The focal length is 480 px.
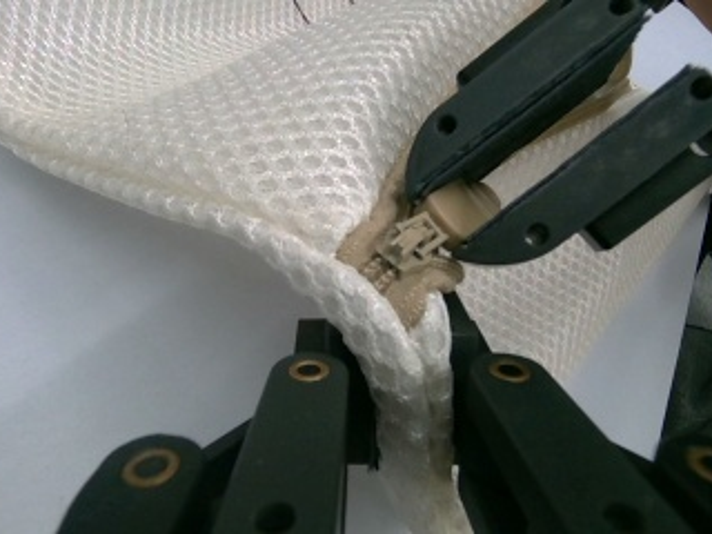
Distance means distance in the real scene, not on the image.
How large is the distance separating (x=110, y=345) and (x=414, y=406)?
10.2 centimetres

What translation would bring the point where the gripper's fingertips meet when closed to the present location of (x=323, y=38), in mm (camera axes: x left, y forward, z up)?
(13, 21, 71)

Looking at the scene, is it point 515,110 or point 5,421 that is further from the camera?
point 5,421

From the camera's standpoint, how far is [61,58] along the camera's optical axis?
164 millimetres

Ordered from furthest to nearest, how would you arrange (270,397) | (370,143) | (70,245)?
(70,245), (370,143), (270,397)

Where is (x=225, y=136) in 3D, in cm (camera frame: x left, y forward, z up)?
(3.3, 12.1, 3.3)

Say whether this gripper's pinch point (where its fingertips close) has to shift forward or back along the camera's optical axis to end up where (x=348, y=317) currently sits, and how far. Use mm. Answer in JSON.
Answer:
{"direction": "back", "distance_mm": 33}

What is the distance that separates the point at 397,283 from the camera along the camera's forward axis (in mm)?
91

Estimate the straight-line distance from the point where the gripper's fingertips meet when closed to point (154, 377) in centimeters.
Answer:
7.0

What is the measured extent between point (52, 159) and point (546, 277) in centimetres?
18.2

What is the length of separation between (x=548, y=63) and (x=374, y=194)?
3.9 cm

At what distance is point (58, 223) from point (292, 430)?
0.15 metres

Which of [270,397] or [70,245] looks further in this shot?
[70,245]

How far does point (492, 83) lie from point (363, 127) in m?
0.03

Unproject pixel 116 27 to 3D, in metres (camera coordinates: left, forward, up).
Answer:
(0.093, 0.182, 0.093)

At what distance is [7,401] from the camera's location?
0.13 metres

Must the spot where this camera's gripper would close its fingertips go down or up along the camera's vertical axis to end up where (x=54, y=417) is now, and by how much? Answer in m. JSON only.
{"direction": "down", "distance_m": 0.034}

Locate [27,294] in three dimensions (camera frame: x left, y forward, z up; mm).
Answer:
(107, 151, -9)

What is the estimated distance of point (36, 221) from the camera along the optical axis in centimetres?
16.8

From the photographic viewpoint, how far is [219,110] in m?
0.13

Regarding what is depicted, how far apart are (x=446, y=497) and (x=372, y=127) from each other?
7.5 centimetres

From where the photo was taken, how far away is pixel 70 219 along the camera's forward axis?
0.17 meters

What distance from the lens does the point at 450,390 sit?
0.08 metres

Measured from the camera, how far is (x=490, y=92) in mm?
91

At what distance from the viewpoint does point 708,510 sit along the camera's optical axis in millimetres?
53

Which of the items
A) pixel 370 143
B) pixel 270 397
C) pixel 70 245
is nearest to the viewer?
pixel 270 397

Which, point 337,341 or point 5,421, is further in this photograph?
point 5,421
